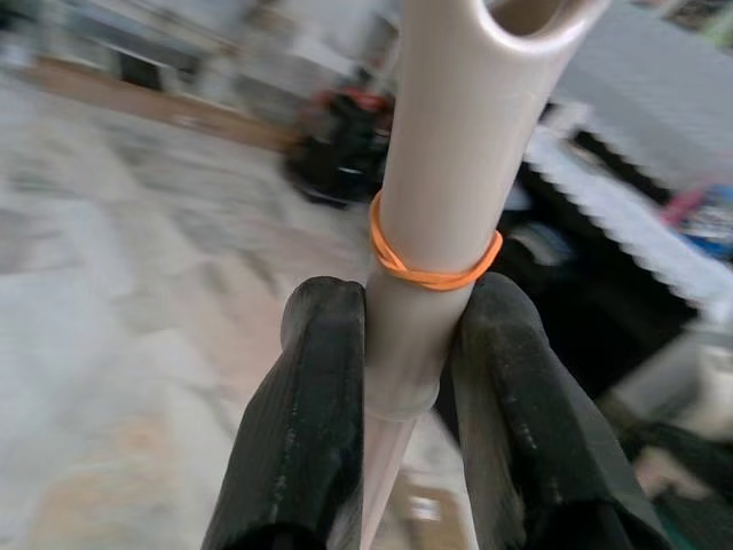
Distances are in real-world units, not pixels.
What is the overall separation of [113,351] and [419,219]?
101.0cm

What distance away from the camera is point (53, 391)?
827 millimetres

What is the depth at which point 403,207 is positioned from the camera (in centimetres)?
7.4

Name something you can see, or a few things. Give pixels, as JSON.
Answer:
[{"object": "orange rubber band", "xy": [435, 280]}]

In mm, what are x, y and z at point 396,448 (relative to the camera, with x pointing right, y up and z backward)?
(7, -46, -123)

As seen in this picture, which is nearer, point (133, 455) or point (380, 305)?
point (380, 305)

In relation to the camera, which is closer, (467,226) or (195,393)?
(467,226)

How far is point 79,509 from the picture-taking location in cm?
75.4

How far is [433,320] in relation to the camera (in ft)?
0.282

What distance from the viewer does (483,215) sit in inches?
3.02

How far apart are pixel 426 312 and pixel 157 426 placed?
0.929 meters

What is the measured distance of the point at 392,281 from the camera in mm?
81

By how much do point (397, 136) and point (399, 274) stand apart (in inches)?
0.88

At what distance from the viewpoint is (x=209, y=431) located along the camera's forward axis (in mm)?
915

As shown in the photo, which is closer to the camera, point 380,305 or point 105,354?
point 380,305

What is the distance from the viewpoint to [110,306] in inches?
39.11

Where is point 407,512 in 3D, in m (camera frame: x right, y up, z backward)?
(0.081, -0.524, -1.024)

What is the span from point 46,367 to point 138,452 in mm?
229
